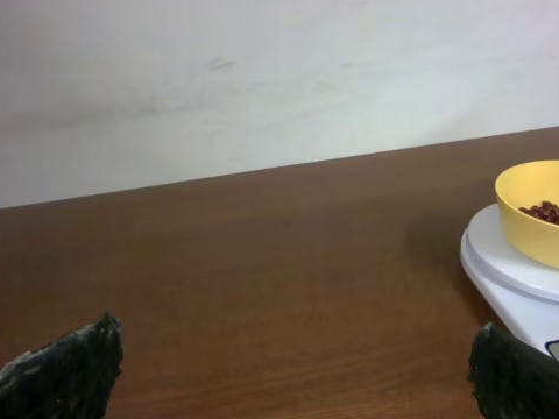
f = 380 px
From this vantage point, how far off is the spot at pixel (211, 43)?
21.0 in.
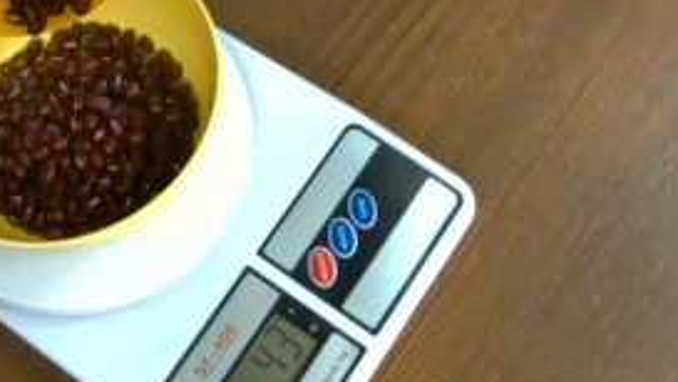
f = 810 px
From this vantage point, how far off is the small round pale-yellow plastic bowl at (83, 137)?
11.7 in.
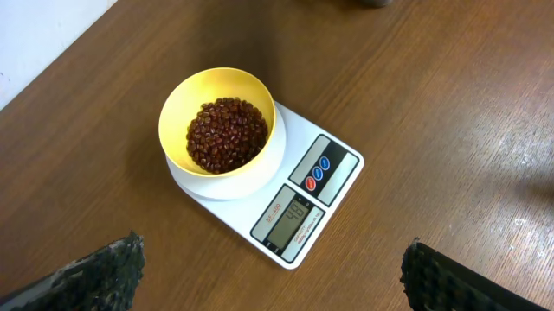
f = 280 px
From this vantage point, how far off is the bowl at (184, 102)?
12.2 in.
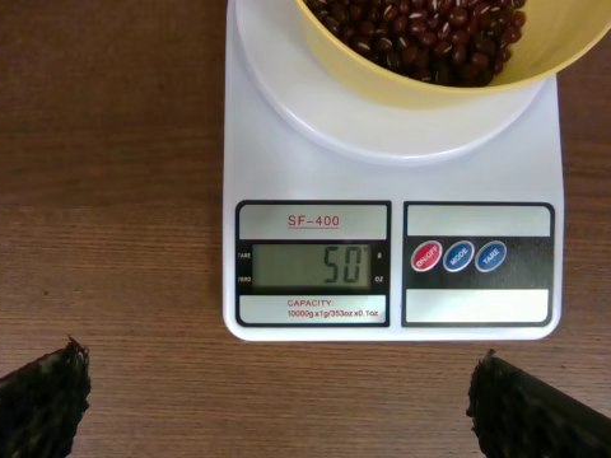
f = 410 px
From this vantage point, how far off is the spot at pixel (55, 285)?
7.6 in.
